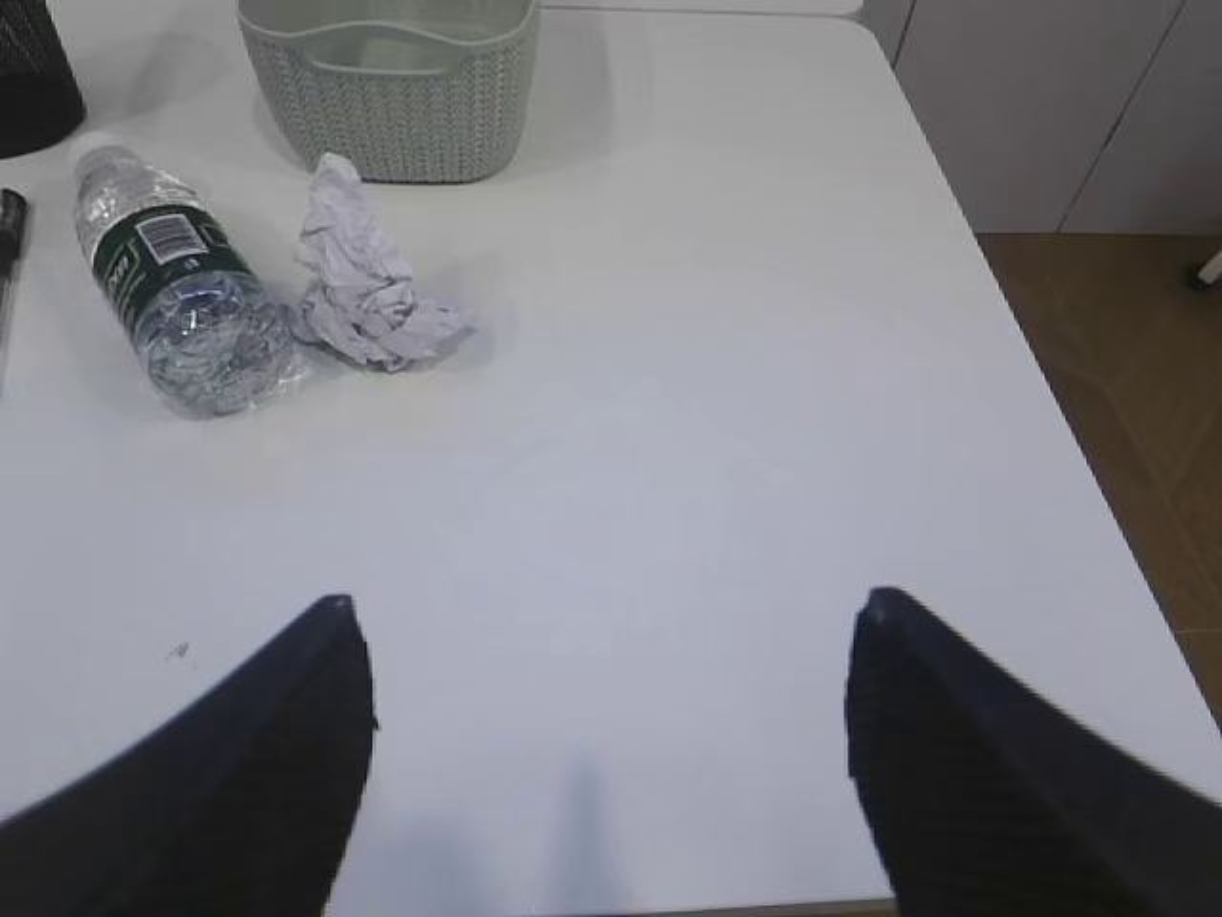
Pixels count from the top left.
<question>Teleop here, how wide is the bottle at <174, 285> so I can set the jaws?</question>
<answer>Around 5.6 cm.</answer>
